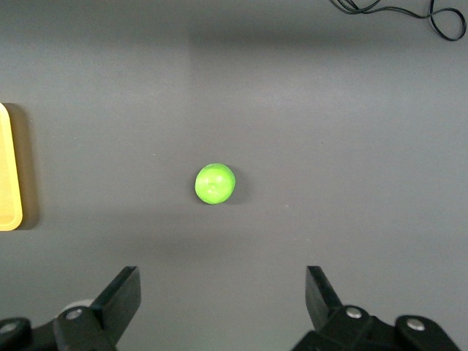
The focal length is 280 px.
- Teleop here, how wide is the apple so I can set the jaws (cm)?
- 7.9 cm
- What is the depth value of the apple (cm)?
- 51.4 cm
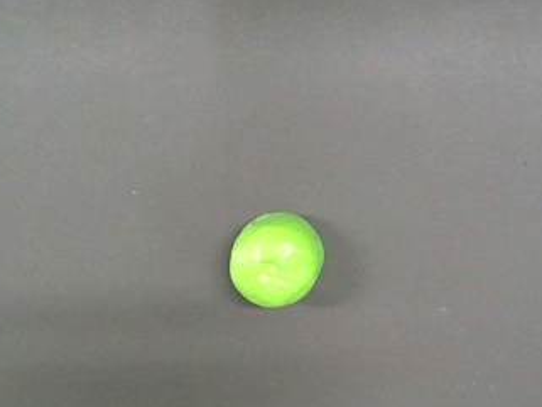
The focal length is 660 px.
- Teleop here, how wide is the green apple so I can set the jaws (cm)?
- 8.0 cm
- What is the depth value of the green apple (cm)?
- 51.1 cm
